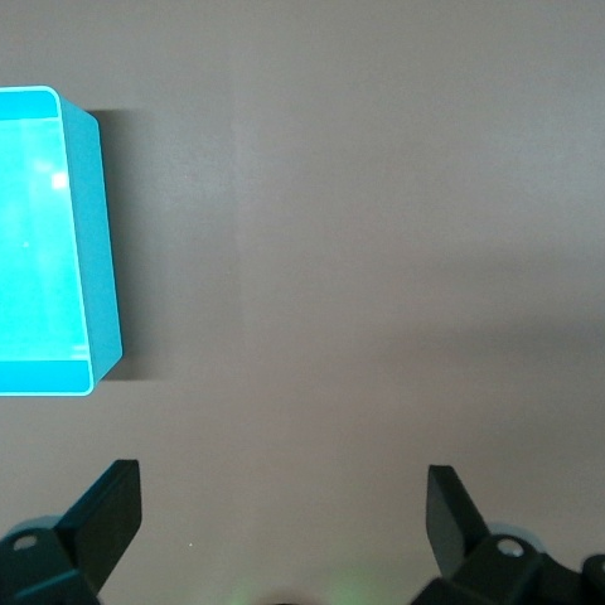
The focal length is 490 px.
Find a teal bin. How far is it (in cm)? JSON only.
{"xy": [13, 309], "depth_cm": 62.4}
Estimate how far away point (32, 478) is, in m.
0.670
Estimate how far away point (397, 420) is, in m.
0.634
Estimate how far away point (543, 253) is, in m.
0.586
